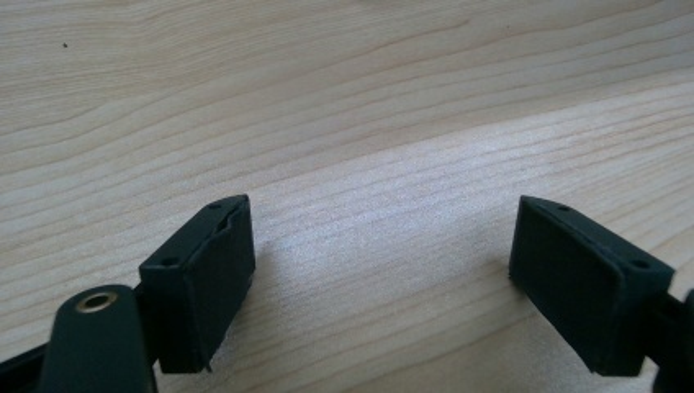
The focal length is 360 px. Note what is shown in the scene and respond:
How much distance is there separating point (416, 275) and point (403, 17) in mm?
119

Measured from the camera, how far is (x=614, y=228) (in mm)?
110

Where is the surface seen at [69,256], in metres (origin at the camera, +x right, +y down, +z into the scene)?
(-0.083, 0.018, 0.106)

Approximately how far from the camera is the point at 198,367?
63 millimetres

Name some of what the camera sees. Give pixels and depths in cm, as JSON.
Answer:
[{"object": "bare table", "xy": [344, 99], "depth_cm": 13.6}]

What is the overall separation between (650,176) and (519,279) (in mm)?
66

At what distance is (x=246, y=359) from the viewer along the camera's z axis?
0.302 feet

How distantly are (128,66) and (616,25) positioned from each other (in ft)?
0.69

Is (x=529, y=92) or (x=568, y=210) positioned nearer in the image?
(x=568, y=210)

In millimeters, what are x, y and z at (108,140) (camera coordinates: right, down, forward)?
(-86, -21, 127)

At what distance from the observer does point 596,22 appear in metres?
0.16

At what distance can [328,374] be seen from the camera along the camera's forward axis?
3.56 inches

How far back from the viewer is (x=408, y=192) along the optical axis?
116 mm

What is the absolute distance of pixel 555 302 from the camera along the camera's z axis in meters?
0.07

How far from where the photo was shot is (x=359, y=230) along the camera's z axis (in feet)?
0.36

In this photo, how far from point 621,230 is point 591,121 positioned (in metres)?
0.04

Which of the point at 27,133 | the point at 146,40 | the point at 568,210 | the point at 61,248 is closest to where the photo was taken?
the point at 568,210

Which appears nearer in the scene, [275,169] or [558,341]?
[558,341]
